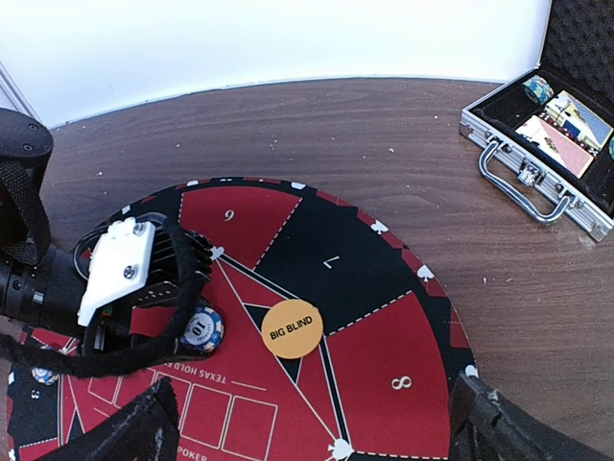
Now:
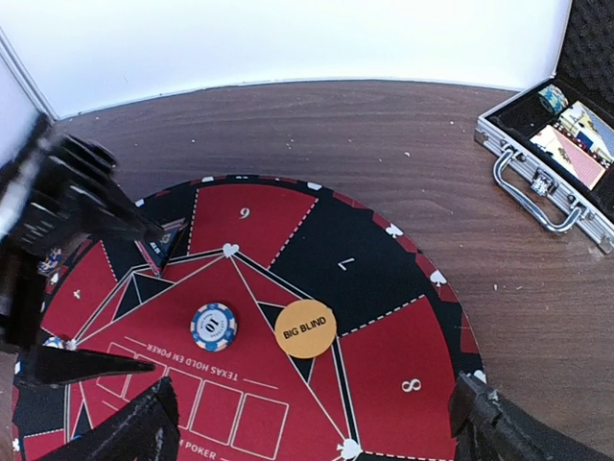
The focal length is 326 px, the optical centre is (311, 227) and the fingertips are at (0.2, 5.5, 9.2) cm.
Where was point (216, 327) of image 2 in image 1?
[203, 331]
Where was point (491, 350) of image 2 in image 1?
[482, 344]
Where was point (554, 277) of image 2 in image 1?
[544, 267]
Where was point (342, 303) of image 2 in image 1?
[329, 302]
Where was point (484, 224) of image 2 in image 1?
[470, 217]
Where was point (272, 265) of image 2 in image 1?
[258, 266]
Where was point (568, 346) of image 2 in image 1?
[561, 337]
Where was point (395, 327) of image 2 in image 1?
[383, 324]
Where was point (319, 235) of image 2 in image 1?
[304, 234]
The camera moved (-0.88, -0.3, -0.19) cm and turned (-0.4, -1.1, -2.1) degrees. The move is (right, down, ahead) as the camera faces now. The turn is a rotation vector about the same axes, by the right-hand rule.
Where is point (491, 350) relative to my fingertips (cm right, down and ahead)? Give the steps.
In image 1: (482, 344)
Lens distortion: too large to triangulate
Depth by eye ≈ 21.7 cm
Right of the camera ≈ 14.1 cm
Down from the camera ≈ 9.6 cm
Offset = (right, down, depth) - fingertips = (14.1, 9.6, 21.7) - (0.2, 5.5, 9.2) = (13.9, 4.1, 12.5) cm
Between the fingers? no
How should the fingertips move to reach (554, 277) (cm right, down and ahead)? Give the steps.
In image 1: (544, 267)
Lens distortion: too large to triangulate
Depth by eye ≈ 23.9 cm
Right of the camera ≈ 22.2 cm
Down from the camera ≈ 4.5 cm
Offset = (right, down, depth) - fingertips = (22.2, 4.5, 23.9) - (0.2, 5.5, 9.2) = (22.0, -1.0, 14.7) cm
Between the fingers? no
